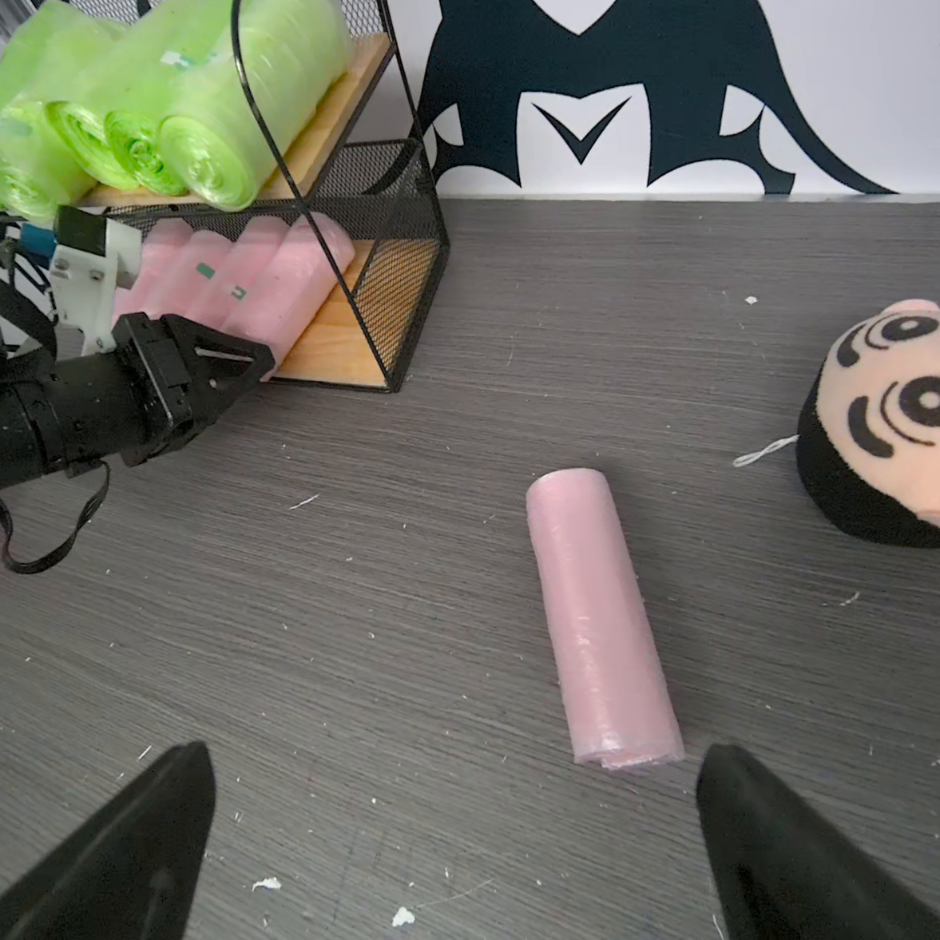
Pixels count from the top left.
Operator: Quick sanity check: is the lone pink roll at (x=601, y=620) closer than 10 inches to the end effector tips? Answer yes or no.
Robot: Yes.
